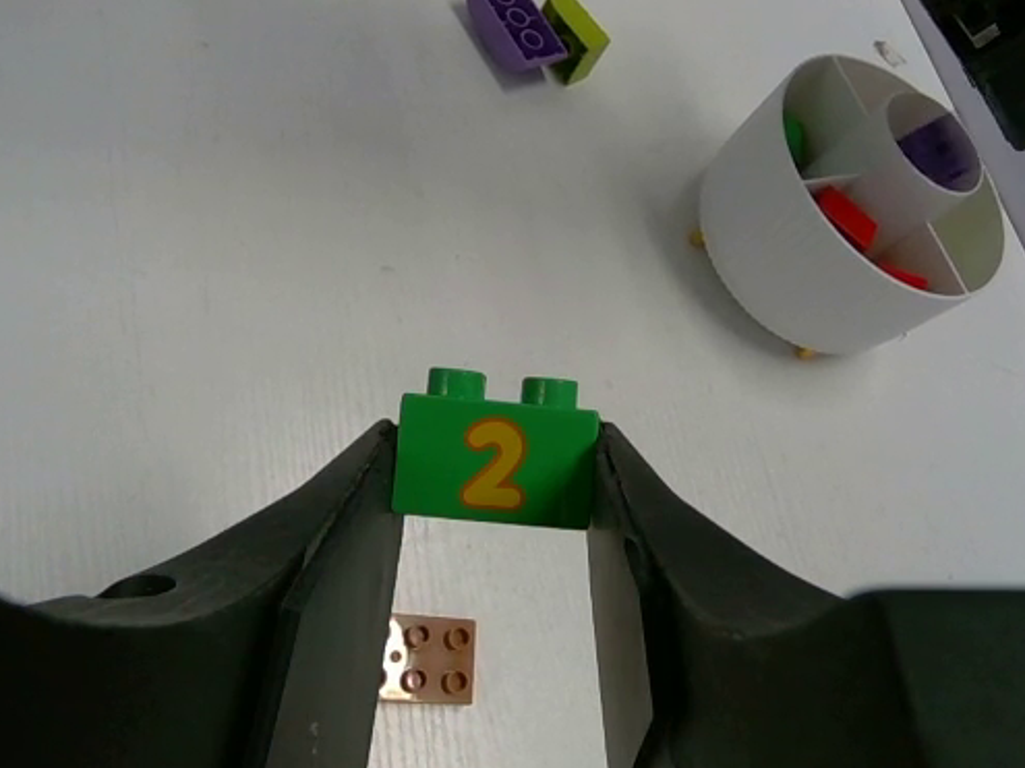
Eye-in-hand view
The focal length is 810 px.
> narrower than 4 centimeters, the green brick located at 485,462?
Yep
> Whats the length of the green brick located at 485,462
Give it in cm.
3.1
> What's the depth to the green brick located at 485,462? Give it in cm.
12.9
